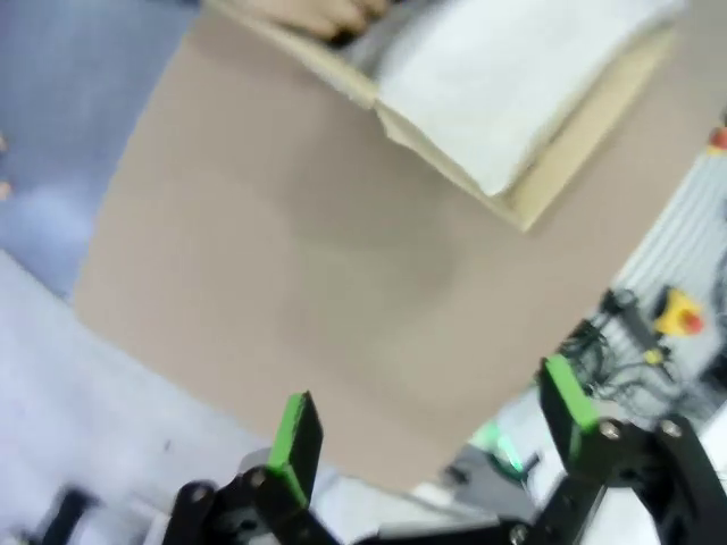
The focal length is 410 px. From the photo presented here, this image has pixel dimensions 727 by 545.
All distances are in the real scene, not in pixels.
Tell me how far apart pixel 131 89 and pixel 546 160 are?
55.18 inches

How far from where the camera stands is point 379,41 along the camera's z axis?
31.0 cm

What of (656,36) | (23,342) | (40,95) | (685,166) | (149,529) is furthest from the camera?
(149,529)

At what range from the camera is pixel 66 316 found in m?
1.505

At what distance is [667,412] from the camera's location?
0.732m

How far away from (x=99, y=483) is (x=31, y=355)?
0.916 metres

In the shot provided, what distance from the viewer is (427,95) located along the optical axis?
0.303 meters

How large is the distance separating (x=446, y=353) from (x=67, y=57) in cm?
170.0

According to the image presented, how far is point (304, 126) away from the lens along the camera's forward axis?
0.414 m

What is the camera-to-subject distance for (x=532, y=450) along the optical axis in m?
0.593

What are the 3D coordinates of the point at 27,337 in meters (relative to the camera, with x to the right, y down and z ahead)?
(-1.691, 0.291, 1.550)

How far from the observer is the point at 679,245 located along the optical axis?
23.55 inches

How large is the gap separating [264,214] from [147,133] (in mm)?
173

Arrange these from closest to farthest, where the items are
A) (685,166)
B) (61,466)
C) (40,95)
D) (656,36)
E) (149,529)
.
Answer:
(656,36), (685,166), (40,95), (61,466), (149,529)

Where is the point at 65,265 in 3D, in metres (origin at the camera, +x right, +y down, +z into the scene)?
(-1.290, -0.062, 1.440)

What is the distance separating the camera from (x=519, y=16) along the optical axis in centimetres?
28.7

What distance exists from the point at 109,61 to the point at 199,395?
1.331 metres

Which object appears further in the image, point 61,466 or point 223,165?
point 61,466

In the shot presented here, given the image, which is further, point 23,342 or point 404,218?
point 23,342

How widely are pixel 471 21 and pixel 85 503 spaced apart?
124.03 inches

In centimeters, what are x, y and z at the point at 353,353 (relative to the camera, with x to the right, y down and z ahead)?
(-1.6, 9.4, 51.6)

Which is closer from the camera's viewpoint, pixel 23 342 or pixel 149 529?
pixel 23 342

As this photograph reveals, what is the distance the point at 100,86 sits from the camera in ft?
3.871
